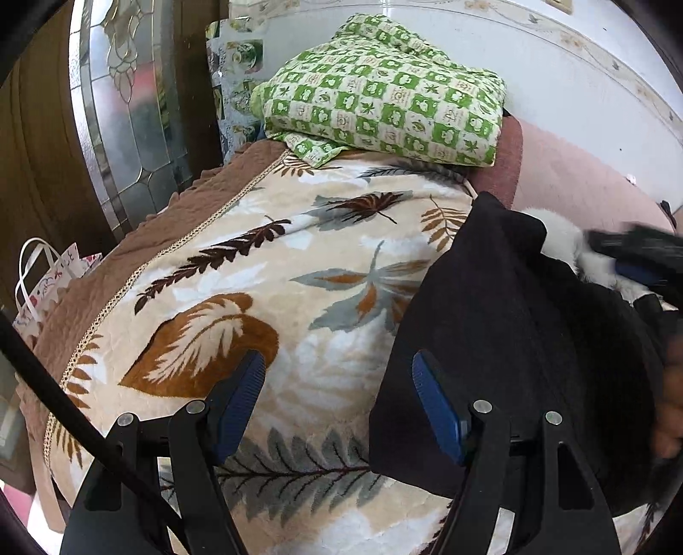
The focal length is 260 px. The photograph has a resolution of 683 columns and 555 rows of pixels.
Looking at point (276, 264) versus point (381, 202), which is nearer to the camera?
point (276, 264)

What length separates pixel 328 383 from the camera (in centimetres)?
19.8

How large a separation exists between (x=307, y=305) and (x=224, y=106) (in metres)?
0.746

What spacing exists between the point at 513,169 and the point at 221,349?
564 millimetres

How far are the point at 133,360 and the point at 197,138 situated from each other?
2.649 feet

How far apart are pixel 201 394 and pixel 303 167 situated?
43.7 cm

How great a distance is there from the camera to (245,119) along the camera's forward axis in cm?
67.0

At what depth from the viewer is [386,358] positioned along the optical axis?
218 mm

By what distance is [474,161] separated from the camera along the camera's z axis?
1.213 feet

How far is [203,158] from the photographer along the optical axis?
0.753m

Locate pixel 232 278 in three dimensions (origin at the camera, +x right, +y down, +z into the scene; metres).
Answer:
(-0.122, -0.008, 0.281)

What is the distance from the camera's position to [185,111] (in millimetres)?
597

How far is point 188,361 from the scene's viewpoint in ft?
0.619

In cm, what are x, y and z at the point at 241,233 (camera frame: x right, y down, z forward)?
(-13.7, -7.2, 34.3)

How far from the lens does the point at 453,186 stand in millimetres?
466

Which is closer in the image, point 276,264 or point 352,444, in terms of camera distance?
point 352,444

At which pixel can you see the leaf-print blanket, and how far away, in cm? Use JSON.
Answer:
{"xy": [265, 299], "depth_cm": 24.0}

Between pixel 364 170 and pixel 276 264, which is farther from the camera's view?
pixel 364 170
